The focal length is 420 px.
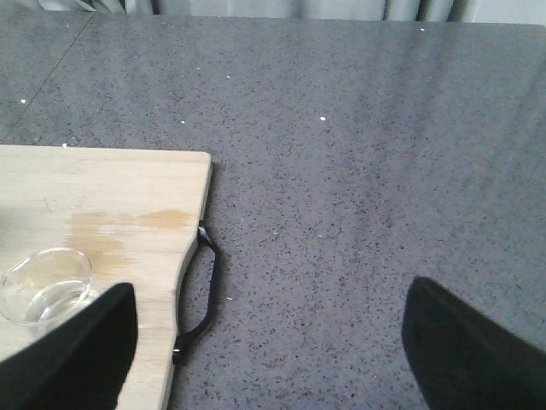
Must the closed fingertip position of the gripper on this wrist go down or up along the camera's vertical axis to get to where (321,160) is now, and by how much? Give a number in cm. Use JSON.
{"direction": "up", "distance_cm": 6.8}

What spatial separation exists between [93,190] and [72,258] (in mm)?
121

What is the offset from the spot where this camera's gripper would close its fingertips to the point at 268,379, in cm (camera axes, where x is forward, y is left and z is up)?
(15.7, 0.6, -8.8)

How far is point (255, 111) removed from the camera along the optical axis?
0.474 m

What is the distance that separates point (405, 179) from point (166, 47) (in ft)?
1.202

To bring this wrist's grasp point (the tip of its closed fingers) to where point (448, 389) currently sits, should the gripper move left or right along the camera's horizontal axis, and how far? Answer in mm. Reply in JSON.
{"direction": "right", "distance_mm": 38}

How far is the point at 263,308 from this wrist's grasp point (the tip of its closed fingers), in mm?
198

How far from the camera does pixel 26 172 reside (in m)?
0.374

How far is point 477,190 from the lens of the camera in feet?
1.295

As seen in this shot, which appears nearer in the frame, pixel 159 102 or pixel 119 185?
pixel 119 185

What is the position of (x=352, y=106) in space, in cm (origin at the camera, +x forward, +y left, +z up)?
(48.4, -8.8, 10.4)

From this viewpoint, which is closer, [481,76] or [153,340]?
[153,340]

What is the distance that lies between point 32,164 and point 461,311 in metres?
0.392

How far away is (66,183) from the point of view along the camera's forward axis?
365mm

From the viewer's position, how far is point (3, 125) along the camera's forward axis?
446mm

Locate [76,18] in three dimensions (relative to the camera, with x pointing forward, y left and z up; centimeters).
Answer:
(61.5, 29.2, 25.9)

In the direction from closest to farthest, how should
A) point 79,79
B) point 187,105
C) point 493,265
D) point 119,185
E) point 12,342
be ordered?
point 12,342 → point 493,265 → point 119,185 → point 187,105 → point 79,79

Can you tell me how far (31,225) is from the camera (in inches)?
13.12

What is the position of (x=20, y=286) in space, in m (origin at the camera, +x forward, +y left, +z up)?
(0.245, 0.148, -0.053)

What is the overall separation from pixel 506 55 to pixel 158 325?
0.554m

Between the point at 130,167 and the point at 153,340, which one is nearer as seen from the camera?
the point at 153,340

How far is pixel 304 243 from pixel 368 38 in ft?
1.228

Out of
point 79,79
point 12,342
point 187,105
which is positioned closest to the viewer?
point 12,342

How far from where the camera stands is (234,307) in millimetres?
308

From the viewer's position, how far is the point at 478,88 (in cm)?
51.3

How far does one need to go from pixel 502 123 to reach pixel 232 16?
0.406 meters

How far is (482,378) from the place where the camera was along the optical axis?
3.20 inches
